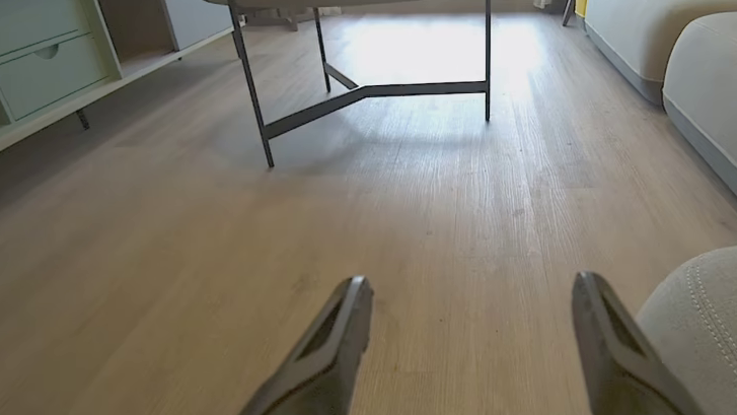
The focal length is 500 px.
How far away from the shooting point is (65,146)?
173.9cm

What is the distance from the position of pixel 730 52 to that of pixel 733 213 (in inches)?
13.89

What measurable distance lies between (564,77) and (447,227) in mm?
1117

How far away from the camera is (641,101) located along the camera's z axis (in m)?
1.528

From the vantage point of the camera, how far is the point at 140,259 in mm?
1121

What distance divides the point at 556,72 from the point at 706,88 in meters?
0.885

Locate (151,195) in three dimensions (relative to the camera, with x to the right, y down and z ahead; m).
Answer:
(-0.533, -0.032, 1.376)

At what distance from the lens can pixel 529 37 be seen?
2438 millimetres

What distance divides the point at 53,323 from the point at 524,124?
4.041ft

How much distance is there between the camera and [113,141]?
5.667ft

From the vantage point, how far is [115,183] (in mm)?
1457

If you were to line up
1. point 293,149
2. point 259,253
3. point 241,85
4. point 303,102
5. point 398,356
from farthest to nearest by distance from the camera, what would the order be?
point 241,85
point 303,102
point 293,149
point 259,253
point 398,356

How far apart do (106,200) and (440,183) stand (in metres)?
0.831

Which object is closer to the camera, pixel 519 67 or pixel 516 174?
pixel 516 174

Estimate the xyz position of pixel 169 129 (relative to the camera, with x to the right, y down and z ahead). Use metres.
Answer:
(-0.633, -0.256, 1.774)

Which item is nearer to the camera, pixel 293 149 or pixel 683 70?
pixel 683 70

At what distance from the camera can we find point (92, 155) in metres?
1.640

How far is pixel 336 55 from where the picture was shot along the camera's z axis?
235.6 cm

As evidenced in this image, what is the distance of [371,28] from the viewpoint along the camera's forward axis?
2.820 m

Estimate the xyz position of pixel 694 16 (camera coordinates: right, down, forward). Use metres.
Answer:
(0.930, -0.553, 1.282)

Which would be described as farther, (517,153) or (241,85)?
(241,85)

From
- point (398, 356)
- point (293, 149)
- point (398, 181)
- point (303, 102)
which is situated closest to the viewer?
point (398, 356)

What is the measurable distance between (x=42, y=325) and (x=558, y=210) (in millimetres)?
1006
